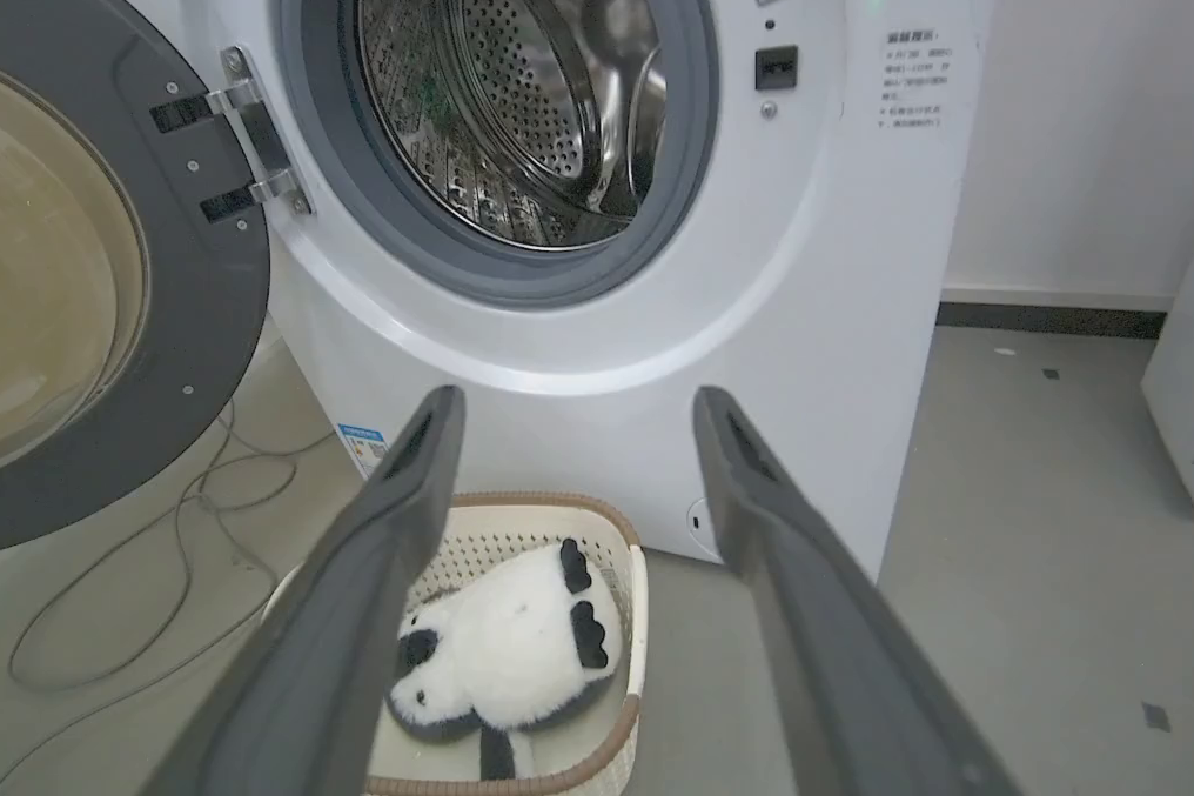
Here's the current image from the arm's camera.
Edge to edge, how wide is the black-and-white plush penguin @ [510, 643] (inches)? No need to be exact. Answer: About 8 inches.
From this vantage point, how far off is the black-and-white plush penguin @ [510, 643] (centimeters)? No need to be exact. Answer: About 46 centimeters.
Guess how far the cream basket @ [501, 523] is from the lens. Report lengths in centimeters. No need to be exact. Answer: About 56 centimeters.
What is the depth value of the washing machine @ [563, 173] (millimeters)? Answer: About 799 millimeters.
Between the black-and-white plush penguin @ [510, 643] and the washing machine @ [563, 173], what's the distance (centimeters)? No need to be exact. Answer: About 60 centimeters.
